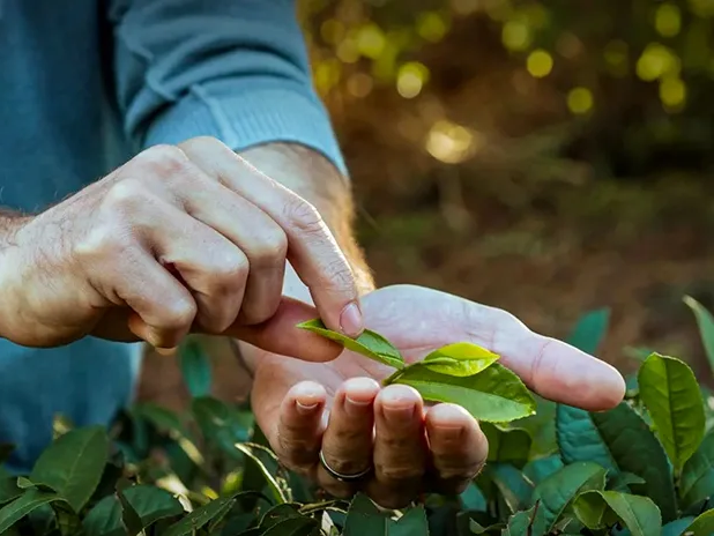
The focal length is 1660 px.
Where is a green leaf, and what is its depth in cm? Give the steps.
Pixel: (474, 392)
Opposite edges: (396, 376), (536, 403)
Apparent span = sqrt((536 - 396)**2 + (403 - 376)**2) = 143 px
Actual span ~ 5.3 cm
Distance from the camera = focal length * actual span / apparent span = 1660 * 5.3 / 143 = 61.5 cm
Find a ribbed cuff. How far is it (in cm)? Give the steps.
Pixel: (248, 118)
Opposite edges: (163, 113), (332, 123)
Apparent span = sqrt((332 - 163)**2 + (123 - 113)**2) = 169 px
Actual span ~ 8.6 cm
Distance from the camera = focal length * actual span / apparent span = 1660 * 8.6 / 169 = 84.5 cm
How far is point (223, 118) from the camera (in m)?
0.842
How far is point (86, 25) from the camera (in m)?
0.920
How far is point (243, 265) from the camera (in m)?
0.596
